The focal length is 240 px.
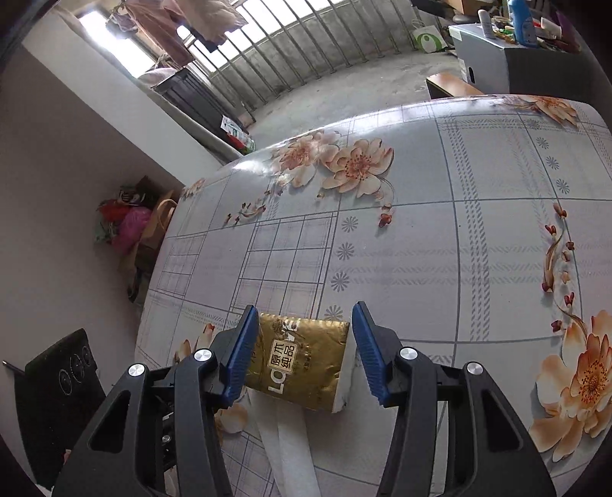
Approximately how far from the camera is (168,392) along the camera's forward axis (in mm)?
62

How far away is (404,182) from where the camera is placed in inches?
6.99

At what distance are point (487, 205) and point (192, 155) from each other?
131.0 centimetres

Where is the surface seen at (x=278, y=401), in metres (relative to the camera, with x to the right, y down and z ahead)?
(-0.018, 0.106, 0.142)

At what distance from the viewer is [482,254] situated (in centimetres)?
12.1

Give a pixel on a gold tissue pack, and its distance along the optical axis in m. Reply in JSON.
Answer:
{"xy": [298, 359], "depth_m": 0.123}

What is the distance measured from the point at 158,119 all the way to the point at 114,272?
953 mm

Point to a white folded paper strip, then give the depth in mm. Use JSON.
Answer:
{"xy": [286, 447], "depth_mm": 124}

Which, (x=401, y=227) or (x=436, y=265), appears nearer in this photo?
(x=436, y=265)

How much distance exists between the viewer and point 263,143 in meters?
1.479

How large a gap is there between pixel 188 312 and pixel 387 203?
24.7 cm

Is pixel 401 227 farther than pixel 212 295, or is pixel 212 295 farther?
pixel 212 295

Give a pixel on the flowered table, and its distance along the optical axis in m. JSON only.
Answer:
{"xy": [440, 249], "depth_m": 0.140}

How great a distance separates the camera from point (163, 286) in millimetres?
320

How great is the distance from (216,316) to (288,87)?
2.234 m

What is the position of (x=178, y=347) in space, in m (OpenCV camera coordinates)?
(-0.153, 0.115, 0.239)

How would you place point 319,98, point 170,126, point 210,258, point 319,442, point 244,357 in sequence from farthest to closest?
point 319,98 > point 170,126 > point 210,258 > point 319,442 > point 244,357

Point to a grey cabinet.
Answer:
(497, 61)

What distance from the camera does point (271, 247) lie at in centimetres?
22.6

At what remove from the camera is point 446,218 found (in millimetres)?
145

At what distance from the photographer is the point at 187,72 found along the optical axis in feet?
3.598
